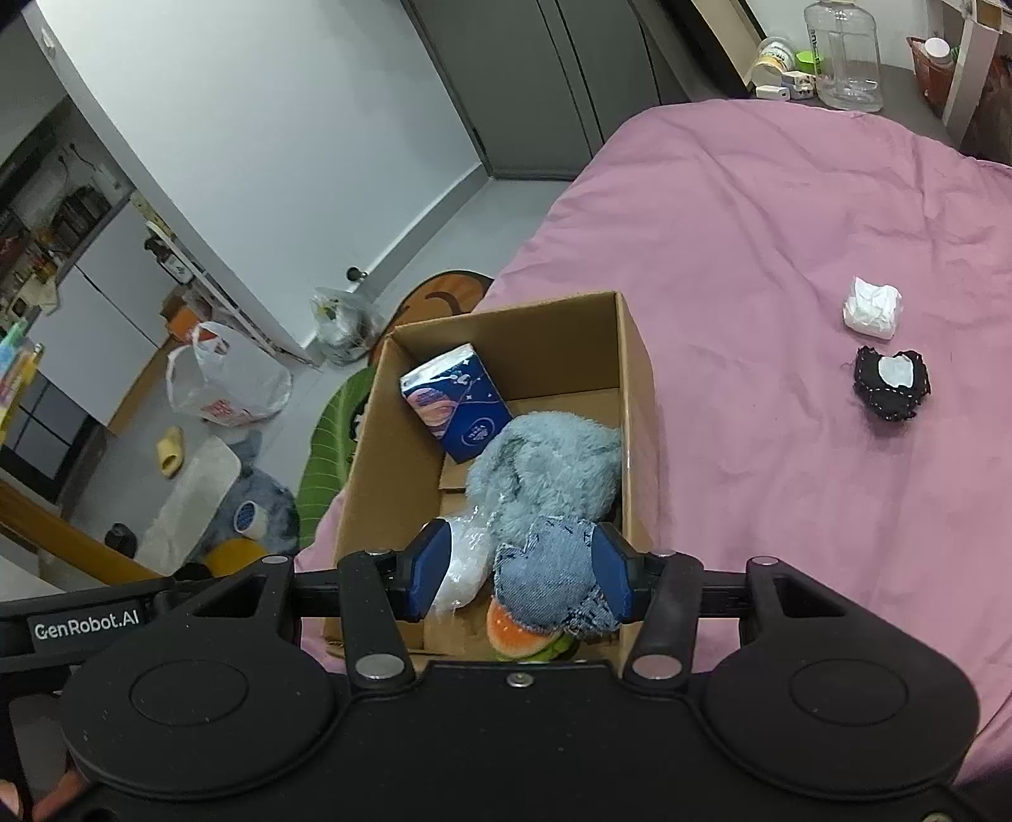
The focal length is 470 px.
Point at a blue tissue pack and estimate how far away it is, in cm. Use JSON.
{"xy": [451, 392], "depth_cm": 29.1}
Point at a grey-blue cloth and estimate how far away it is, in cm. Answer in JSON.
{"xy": [546, 586], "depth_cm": 21.1}
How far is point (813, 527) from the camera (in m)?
0.226
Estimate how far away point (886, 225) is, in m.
0.304
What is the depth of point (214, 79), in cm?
72.4
